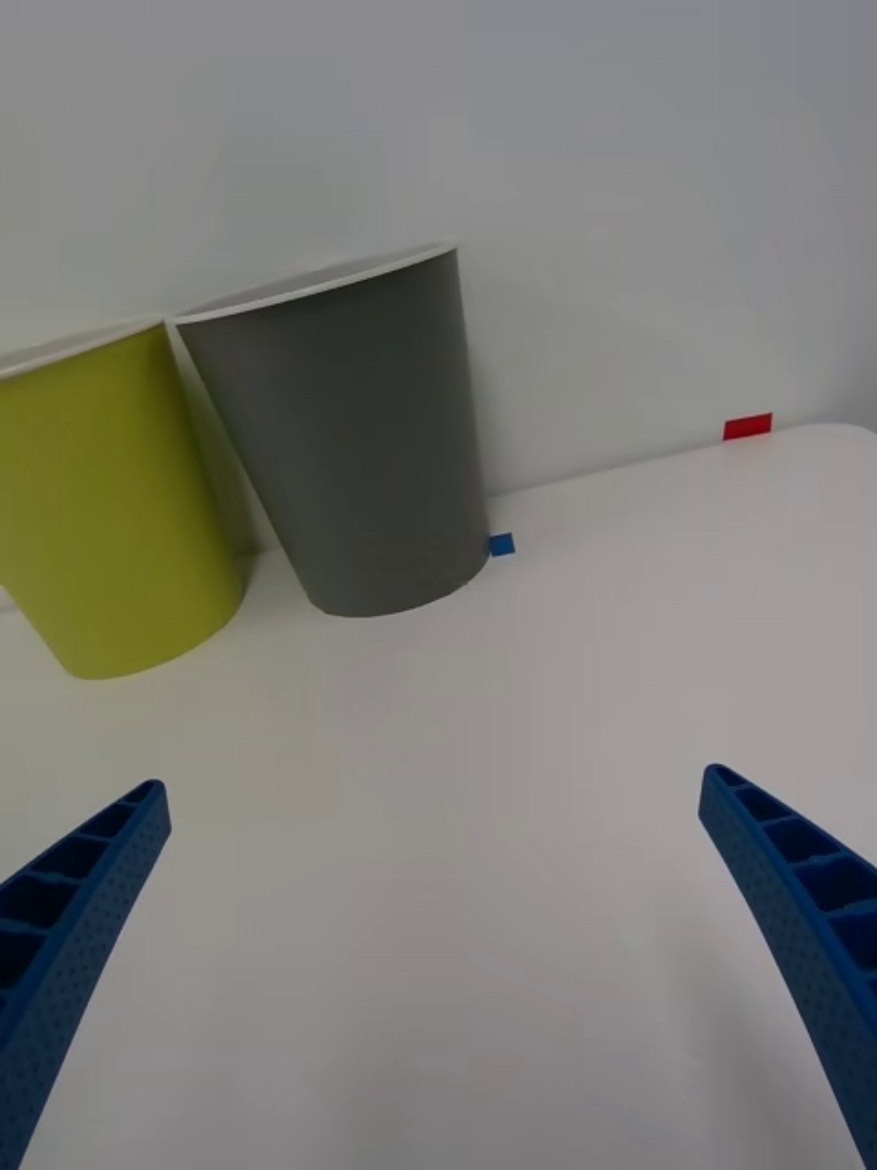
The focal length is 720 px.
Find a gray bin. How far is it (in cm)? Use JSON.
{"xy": [357, 421], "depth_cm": 44.6}
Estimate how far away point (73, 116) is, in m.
0.515
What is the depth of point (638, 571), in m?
0.502
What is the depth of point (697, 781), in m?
0.330
